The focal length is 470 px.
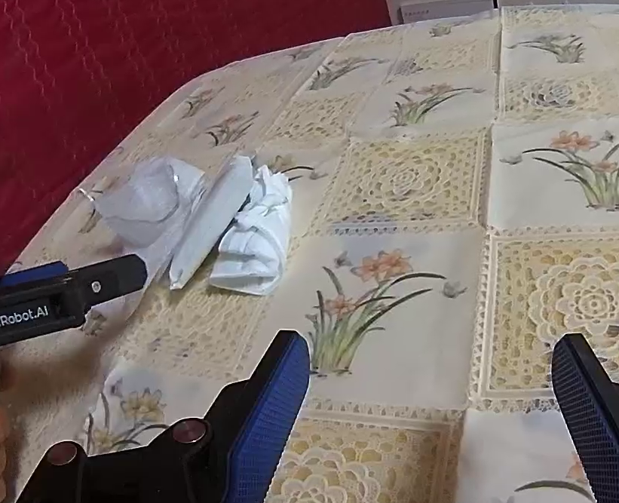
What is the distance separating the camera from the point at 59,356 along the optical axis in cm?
27.9

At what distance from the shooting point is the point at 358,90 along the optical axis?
404 mm

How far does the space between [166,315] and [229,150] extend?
17.4 centimetres

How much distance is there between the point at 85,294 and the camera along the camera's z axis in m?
0.191

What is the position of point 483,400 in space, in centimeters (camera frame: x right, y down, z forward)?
(6.2, 5.7, 15.9)

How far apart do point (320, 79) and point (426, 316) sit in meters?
0.331

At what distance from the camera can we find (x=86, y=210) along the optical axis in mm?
437

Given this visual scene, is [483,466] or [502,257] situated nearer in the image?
[483,466]

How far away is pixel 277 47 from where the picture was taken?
44.20 inches

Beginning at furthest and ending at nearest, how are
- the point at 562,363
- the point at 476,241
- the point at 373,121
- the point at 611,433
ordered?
the point at 373,121, the point at 476,241, the point at 562,363, the point at 611,433

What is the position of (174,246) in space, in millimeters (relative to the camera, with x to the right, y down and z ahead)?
(-79, -2, 262)

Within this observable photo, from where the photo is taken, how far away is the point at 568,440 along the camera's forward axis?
0.134 metres

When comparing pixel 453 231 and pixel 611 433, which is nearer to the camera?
pixel 611 433

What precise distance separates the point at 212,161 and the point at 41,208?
0.448 metres

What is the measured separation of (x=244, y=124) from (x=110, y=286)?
264mm

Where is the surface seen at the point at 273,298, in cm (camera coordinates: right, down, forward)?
(-2.0, 2.5, 24.6)

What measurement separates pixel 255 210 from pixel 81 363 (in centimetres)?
15.0

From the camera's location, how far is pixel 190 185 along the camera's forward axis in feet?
1.052

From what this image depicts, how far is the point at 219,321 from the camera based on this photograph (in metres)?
0.247

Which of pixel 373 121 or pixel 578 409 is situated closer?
pixel 578 409

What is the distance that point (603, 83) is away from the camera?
279 millimetres

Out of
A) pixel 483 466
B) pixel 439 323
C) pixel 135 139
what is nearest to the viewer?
pixel 483 466

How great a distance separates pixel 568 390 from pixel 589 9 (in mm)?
501
